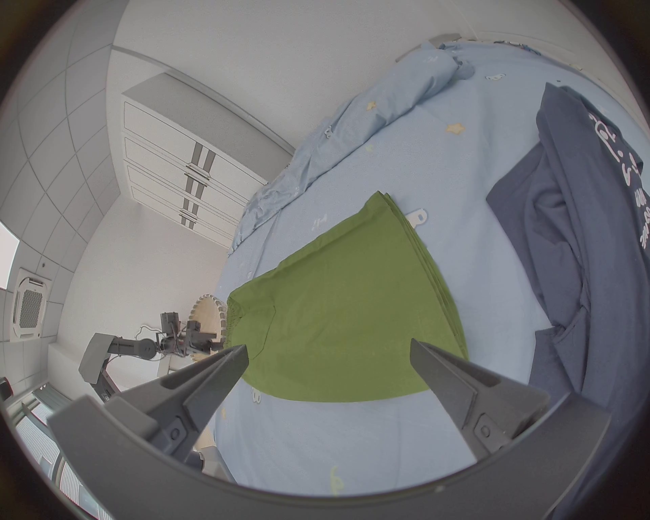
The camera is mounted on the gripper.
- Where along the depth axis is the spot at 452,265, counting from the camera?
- 0.160 m
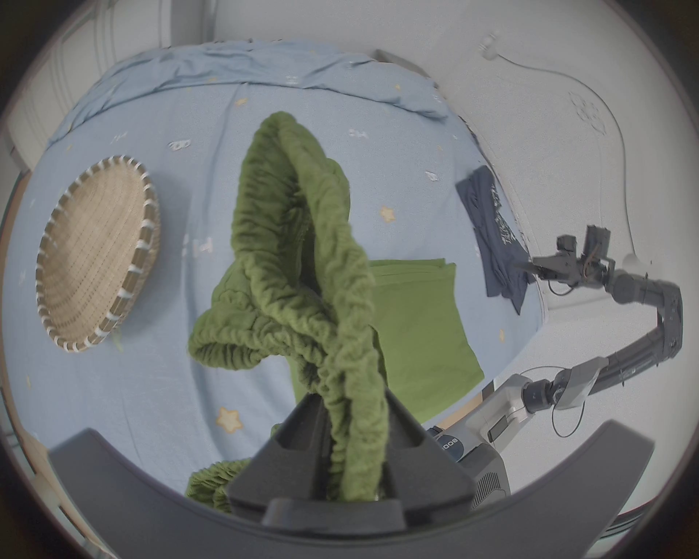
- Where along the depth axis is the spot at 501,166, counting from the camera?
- 0.671 m
